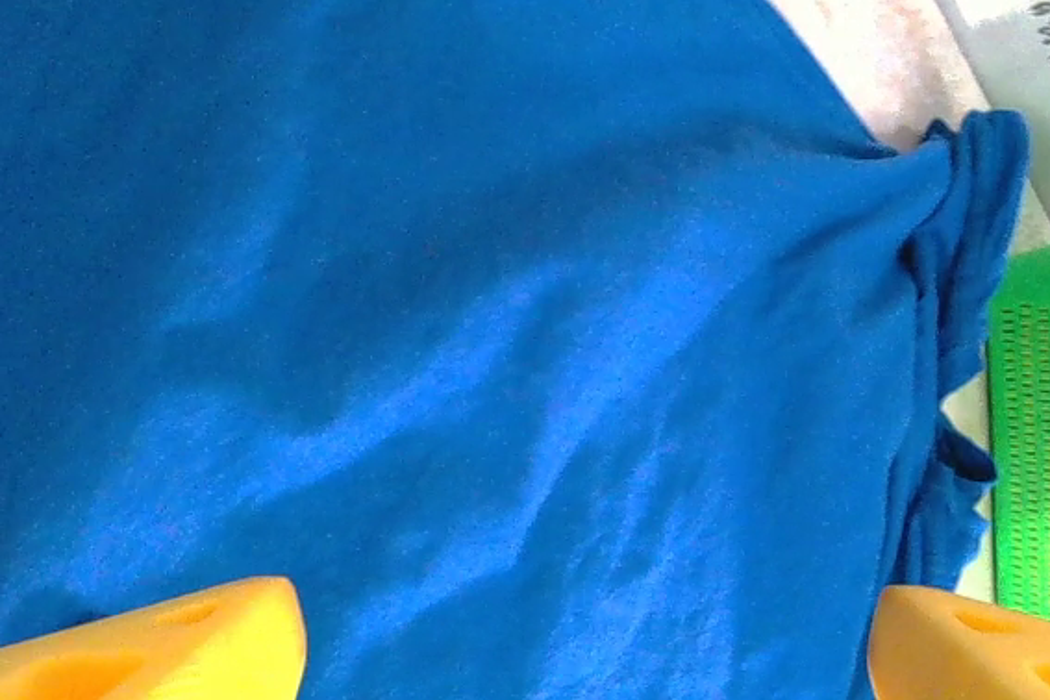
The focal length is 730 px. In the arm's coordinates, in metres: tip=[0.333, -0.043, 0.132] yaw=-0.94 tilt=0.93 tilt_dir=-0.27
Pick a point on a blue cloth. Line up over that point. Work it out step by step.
Blue cloth: at (519, 367)
Spot straight below the gripper: (241, 517)
Error right in the image ~ 0.080 m
Error up in the image ~ 0.038 m
Image right, in the arm's axes = (cos(yaw), sin(yaw)) = (cos(-0.94), sin(-0.94)) = (0.590, -0.808)
Image up, in the arm's axes = (-sin(yaw), cos(yaw)) = (0.808, 0.590)
Move = error right * image right + error up * image up = 0.080 * (0.590, -0.808) + 0.038 * (0.808, 0.590) = (0.078, -0.042) m
New position = tip + move = (0.333, -0.043) + (0.078, -0.042) = (0.411, -0.085) m
Length of the move = sqrt(0.078**2 + (-0.042)**2) = 0.089 m
Already lined up (within 0.02 m)? 0.089 >= 0.02, so no
